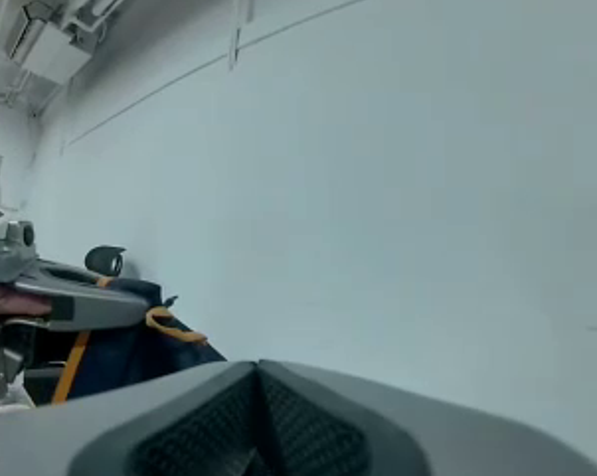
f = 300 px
(1) Camera-to-point <163, 243> range?
A) 23.2 inches B) 112.1 inches C) 51.0 inches
Solution: C) 51.0 inches
(2) From the camera, how far is point <524, 253>?
A) 24.7 inches B) 39.1 inches
Solution: A) 24.7 inches
(3) Please tell me the depth of point <157, 212> as seen from the camera.
A) 53.0 inches B) 26.9 inches C) 74.3 inches D) 37.8 inches
Solution: A) 53.0 inches
(4) At what distance from the camera does point <107, 352> appear?
A) 4.1 inches B) 8.3 inches
Solution: B) 8.3 inches
(5) Give me the range from the camera to point <457, 30>.
A) 13.3 inches B) 28.6 inches C) 61.6 inches D) 132.8 inches
Solution: B) 28.6 inches
